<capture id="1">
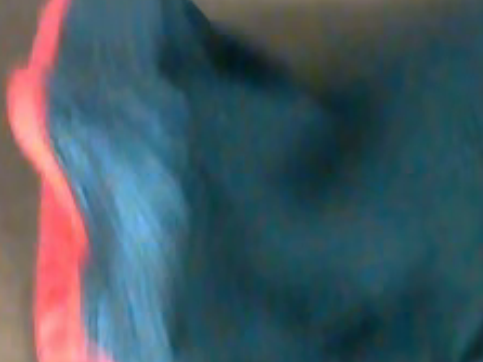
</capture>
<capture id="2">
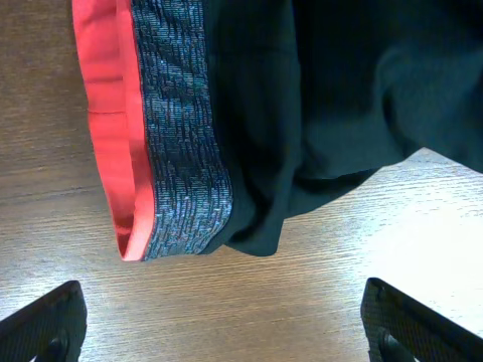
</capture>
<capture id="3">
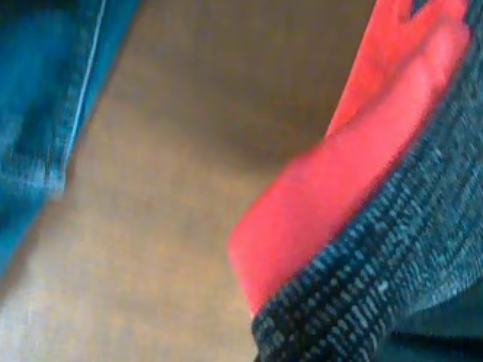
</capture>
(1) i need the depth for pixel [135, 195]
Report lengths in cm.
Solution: 24.4 centimetres
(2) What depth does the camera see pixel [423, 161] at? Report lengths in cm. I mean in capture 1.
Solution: 31.8 centimetres
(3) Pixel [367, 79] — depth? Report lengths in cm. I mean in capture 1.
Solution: 34.2 centimetres
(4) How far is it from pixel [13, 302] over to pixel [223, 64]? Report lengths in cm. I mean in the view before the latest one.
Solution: 22.3 centimetres
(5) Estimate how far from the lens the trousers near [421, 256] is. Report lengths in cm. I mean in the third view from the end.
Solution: 30.7 centimetres
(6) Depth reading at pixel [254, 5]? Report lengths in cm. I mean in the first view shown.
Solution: 34.5 centimetres
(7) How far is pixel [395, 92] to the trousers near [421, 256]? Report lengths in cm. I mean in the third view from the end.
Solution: 7.9 centimetres
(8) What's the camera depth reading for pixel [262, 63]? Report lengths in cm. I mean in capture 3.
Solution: 23.4 centimetres
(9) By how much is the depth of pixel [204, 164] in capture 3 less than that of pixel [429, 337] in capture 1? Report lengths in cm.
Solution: 5.9 centimetres
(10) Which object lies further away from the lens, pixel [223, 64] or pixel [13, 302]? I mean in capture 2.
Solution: pixel [13, 302]
